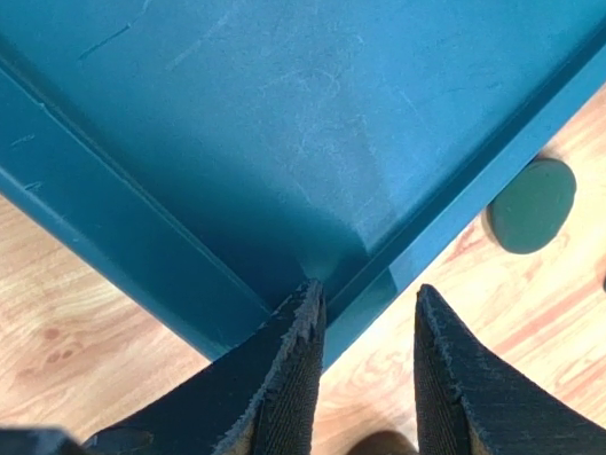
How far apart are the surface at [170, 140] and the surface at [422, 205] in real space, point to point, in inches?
2.1 inches.
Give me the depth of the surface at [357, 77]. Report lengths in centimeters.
13.7 centimeters.
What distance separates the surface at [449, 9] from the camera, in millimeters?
138 millimeters.
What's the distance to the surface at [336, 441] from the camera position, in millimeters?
385 millimeters.
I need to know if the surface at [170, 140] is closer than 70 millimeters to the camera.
No.
